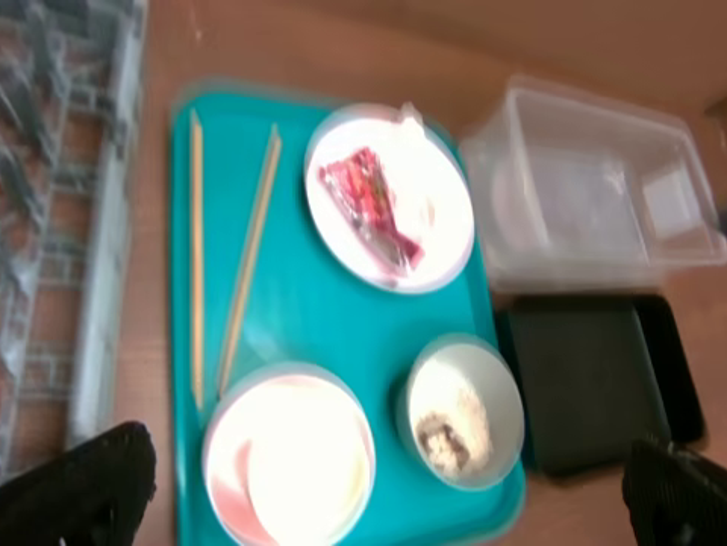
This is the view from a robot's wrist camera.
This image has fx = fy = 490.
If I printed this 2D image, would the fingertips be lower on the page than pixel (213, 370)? Yes.
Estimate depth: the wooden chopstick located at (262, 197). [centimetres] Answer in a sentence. The camera is separated from the wooden chopstick located at (262, 197) by 44 centimetres.
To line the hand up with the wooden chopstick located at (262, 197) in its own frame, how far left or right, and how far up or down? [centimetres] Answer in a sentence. To center the wooden chopstick located at (262, 197) on the tool axis, the gripper moves 11 centimetres to the left and 6 centimetres down.
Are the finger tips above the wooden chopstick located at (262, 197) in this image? No.
